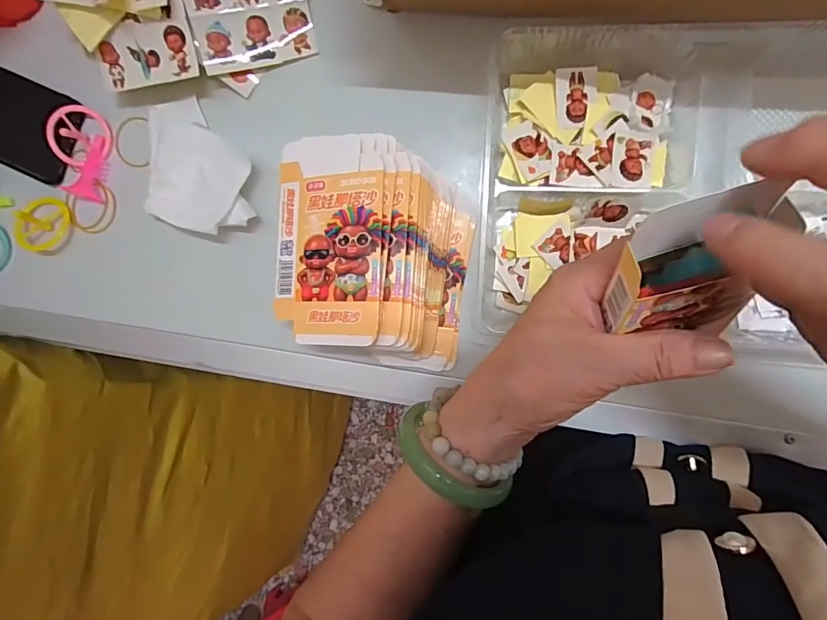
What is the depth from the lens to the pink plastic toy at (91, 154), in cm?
38.9
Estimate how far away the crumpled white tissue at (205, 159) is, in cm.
36.8
